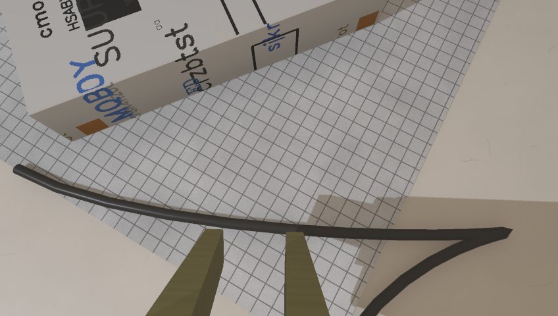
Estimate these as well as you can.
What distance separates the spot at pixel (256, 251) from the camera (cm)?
around 21 cm
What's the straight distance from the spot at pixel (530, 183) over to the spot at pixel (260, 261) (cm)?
around 16 cm
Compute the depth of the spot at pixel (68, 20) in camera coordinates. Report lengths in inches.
around 8 in
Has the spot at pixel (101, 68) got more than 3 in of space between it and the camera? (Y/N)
Y
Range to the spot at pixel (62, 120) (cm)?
around 20 cm
